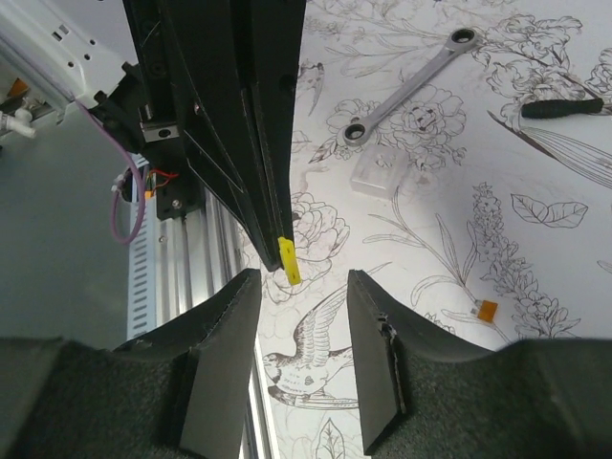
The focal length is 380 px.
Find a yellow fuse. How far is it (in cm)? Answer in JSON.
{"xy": [288, 249], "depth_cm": 16.4}
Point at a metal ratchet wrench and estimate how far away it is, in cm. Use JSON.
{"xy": [462, 40], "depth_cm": 50.5}
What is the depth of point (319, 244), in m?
0.426
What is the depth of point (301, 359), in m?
0.370
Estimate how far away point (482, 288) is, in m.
0.348
